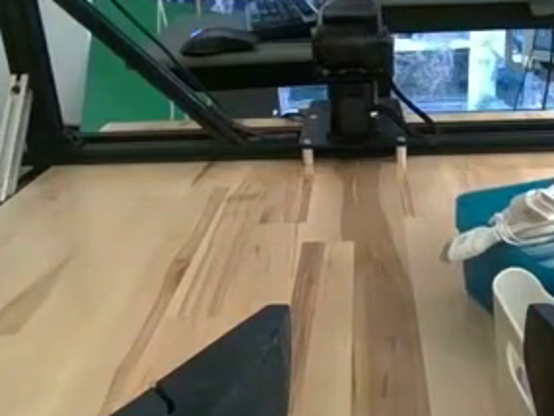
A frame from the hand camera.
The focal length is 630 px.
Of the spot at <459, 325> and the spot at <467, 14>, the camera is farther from the spot at <467, 14>.
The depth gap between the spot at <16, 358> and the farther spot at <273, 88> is 0.676 m.
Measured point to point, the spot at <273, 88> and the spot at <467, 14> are 0.346 m apart.
